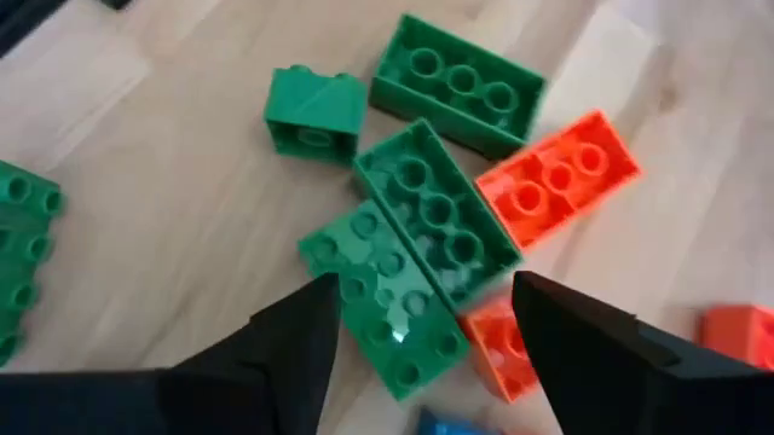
If someone meant to list the long green block at (438,216) and the orange-red block at (559,178) from left to right but mistakenly went right to left, which would they name first, the orange-red block at (559,178) or the long green block at (438,216)?
Answer:
The orange-red block
Would you agree or disagree that, from the camera's view, the orange-red block at (559,178) is not on the gripper's left?
Answer:
Agree
